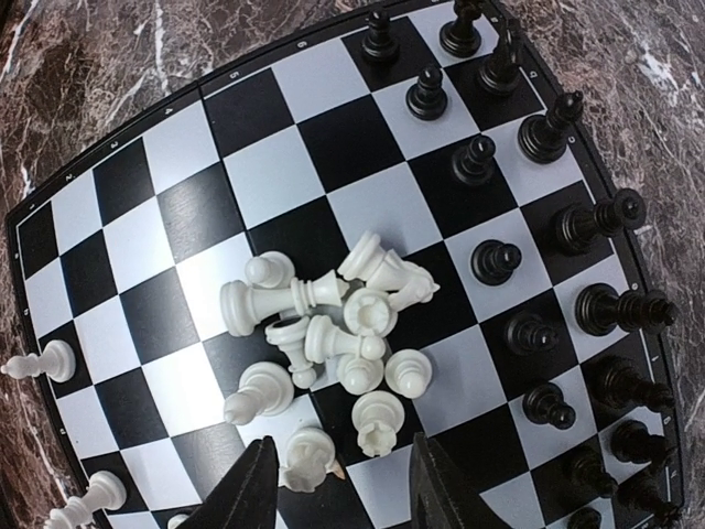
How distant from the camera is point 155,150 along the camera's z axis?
0.474 feet

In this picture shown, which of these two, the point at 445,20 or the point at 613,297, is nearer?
the point at 613,297

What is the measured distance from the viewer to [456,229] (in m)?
0.13

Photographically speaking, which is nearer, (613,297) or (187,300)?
(613,297)

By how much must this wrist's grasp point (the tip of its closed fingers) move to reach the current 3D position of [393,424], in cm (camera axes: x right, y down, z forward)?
(1.6, 0.0, 2.1)

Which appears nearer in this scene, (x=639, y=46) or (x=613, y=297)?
(x=613, y=297)

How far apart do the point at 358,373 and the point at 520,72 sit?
13.4cm

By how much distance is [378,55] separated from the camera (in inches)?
5.22

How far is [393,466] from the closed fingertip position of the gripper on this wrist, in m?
0.04

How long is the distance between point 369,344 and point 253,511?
0.06 meters

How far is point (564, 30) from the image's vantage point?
0.15 metres

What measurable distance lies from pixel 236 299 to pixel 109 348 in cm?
7.5

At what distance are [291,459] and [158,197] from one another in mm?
114

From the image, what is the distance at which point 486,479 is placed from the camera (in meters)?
0.12

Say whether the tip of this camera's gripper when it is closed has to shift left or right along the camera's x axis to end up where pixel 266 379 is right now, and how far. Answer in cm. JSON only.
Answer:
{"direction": "left", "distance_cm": 2.6}

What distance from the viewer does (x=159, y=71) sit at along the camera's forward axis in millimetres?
167

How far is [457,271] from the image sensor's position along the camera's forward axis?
127mm

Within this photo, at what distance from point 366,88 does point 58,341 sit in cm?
17.4

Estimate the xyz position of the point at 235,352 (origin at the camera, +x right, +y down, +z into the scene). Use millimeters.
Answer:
(-39, 32, 133)

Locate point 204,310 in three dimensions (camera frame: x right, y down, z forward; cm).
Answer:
(-5.2, 1.7, 13.5)

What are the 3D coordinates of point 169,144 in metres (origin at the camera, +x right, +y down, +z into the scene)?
(-0.074, -0.051, 0.144)

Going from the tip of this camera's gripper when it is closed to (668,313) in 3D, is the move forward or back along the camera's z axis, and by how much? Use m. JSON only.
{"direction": "back", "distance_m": 0.018}

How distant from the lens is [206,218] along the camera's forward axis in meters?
0.14

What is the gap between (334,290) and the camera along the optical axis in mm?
119

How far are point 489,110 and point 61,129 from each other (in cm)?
23.0
